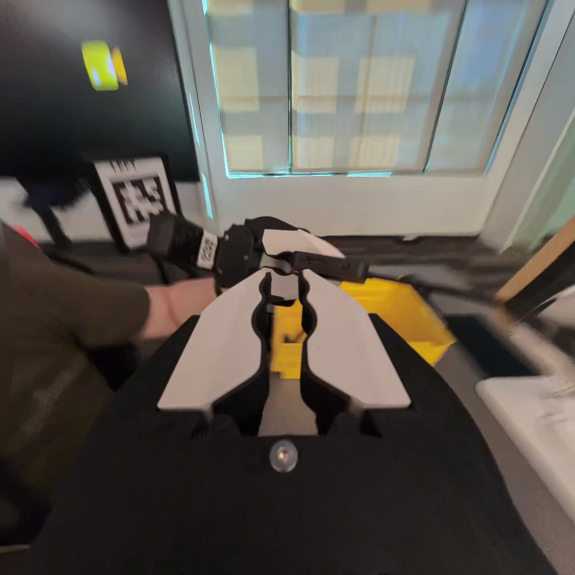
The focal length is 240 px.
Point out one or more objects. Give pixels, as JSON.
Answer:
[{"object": "window", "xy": [358, 93]}]

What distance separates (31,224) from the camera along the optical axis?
219.8cm

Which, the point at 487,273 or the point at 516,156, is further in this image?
the point at 516,156

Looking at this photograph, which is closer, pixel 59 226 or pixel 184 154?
pixel 184 154

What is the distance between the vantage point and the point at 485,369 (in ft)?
1.53

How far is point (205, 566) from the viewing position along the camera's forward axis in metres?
0.04

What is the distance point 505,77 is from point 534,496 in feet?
11.88

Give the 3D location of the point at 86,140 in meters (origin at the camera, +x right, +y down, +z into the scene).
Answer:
(-1.011, -0.746, 1.219)

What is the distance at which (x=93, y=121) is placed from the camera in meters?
1.18

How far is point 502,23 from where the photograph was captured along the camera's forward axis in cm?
216.4

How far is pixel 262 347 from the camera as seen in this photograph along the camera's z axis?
81mm

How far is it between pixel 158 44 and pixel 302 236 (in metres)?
1.43

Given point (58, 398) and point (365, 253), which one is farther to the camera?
point (365, 253)

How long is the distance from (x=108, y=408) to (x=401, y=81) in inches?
129.10

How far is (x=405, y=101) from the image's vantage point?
2426 mm

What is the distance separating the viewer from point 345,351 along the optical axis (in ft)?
0.26

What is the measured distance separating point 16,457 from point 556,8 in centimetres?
410.1

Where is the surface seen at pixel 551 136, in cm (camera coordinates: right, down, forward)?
(251.9, -144.3, 228.9)
